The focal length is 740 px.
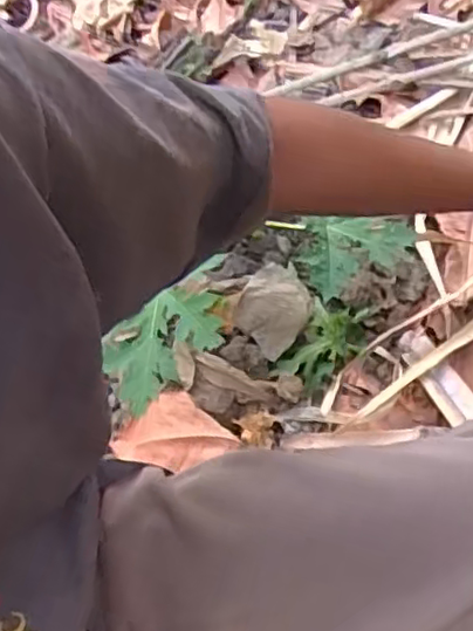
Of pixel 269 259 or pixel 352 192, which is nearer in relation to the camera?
pixel 352 192

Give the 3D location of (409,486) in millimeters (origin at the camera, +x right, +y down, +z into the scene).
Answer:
(93, 92, 398)

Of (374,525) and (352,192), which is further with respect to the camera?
(352,192)

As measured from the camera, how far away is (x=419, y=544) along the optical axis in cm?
38.8

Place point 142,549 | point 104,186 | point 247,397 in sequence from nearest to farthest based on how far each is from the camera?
point 104,186
point 142,549
point 247,397

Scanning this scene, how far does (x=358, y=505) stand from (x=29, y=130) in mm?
258

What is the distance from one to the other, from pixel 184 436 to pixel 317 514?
41.7cm

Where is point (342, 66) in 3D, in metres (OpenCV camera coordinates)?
(0.177, -0.415, 1.230)

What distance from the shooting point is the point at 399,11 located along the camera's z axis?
129.7 cm

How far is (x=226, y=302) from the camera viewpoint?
2.870ft

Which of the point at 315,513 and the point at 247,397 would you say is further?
the point at 247,397

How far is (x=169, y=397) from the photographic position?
0.84 metres

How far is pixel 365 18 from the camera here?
1305mm

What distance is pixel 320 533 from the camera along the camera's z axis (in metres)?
0.42

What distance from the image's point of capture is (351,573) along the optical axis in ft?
1.33

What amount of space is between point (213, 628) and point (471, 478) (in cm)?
18.4

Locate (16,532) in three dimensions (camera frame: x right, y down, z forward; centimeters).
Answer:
(-12.4, 12.3, 43.1)

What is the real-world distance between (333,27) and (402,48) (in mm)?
168

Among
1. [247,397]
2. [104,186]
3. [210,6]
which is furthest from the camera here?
[210,6]

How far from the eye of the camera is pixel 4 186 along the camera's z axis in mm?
284

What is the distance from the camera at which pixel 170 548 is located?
46.8cm

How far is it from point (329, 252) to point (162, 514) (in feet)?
1.17

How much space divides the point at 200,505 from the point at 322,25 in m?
1.09
